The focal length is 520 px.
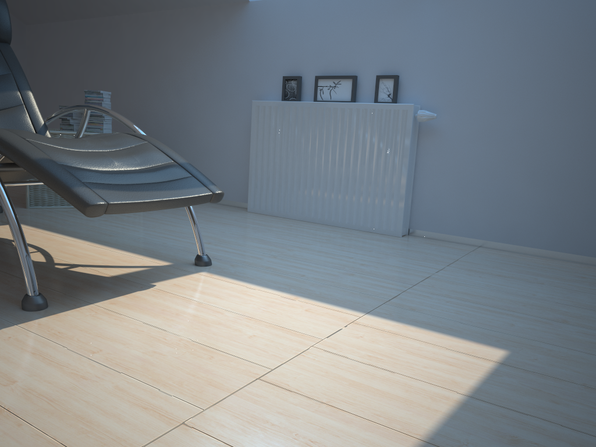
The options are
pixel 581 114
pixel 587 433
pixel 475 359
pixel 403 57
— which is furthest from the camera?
pixel 403 57

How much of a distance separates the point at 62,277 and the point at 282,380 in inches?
43.9

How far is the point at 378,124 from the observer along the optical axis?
3.16 meters

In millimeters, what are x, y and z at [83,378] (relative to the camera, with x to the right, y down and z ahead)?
(-500, 360, 1203)

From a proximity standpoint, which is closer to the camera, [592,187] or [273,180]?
[592,187]

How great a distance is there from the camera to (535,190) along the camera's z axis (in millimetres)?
2826

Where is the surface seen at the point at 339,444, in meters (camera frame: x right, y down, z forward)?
(0.08, 0.43, 1.00)

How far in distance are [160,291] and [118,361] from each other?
0.57 metres

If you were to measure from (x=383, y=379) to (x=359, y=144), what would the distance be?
2148mm

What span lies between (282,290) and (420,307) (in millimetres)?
511

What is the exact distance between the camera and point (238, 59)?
383 cm

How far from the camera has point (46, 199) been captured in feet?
11.2

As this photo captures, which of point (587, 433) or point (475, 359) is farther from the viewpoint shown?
point (475, 359)

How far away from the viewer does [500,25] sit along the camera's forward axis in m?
2.83

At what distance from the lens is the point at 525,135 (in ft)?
9.26

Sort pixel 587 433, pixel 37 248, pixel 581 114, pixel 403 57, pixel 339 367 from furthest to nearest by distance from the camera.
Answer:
1. pixel 403 57
2. pixel 581 114
3. pixel 37 248
4. pixel 339 367
5. pixel 587 433

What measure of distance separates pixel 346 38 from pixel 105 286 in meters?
2.28

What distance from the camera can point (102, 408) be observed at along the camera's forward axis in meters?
1.08

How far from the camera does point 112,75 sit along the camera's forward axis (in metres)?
4.62

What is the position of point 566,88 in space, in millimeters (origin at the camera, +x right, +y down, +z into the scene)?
(1401, -706, 2691)

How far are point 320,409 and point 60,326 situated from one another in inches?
32.6

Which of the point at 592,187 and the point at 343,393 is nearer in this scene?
the point at 343,393

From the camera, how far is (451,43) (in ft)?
9.78
